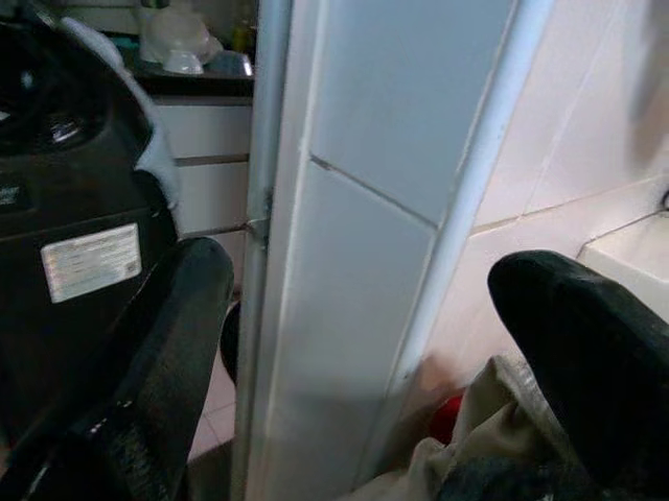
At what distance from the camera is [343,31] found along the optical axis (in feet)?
0.858

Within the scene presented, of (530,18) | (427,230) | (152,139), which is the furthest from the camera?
(152,139)

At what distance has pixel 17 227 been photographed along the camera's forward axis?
0.296 meters

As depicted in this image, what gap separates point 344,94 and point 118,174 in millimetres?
188

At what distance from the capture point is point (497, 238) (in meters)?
0.278

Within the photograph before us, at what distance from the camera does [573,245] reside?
38.8cm

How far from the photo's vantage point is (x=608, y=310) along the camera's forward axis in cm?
6.8

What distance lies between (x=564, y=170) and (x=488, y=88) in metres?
0.131

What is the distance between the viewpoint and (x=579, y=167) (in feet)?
1.015

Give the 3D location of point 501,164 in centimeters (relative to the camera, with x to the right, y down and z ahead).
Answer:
(9.3, -4.6, 23.3)

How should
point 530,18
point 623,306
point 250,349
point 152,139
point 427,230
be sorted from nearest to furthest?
point 623,306 → point 530,18 → point 427,230 → point 152,139 → point 250,349

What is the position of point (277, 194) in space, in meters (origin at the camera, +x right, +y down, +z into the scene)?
(-0.045, -0.042, 0.338)

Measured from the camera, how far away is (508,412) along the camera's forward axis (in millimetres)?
209

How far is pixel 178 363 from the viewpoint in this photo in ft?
0.223

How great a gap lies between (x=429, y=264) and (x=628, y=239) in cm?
26.9

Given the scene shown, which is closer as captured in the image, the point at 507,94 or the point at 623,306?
the point at 623,306

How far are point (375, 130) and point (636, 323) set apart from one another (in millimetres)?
213

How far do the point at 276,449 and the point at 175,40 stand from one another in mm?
898

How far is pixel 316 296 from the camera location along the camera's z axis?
0.352 meters

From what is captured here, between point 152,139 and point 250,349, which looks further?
point 250,349

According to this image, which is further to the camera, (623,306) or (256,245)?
(256,245)

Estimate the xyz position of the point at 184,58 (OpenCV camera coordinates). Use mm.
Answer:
(-336, -423, 944)

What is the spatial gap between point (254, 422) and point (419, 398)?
9.75 inches
